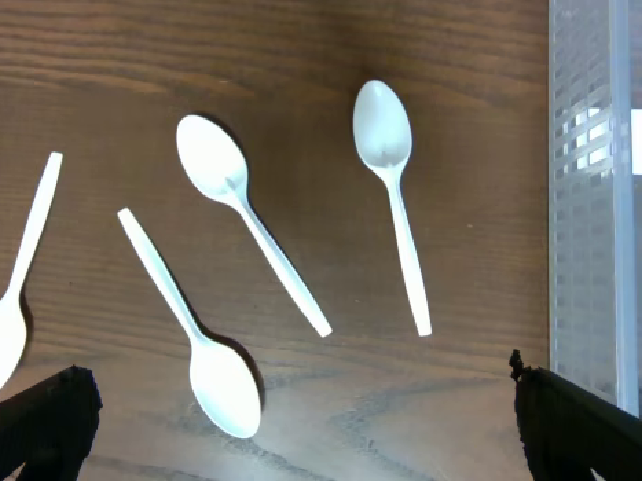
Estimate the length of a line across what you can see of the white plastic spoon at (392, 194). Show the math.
Actual size ≈ 15.4 cm
Edge pixels: (374, 82), (412, 312)
Apparent size = √((412 - 374)² + (312 - 82)²) = 233 px
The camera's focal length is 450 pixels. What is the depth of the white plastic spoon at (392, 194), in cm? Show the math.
Distance from the camera = focal length · actual size / apparent size = 450 · 15.4 / 233 = 29.7 cm
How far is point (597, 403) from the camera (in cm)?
7.5
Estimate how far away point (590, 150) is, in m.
0.24
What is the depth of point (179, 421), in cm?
29.0
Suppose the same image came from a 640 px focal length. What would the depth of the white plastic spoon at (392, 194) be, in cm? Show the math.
Distance from the camera = focal length · actual size / apparent size = 640 · 15.4 / 233 = 42.3 cm
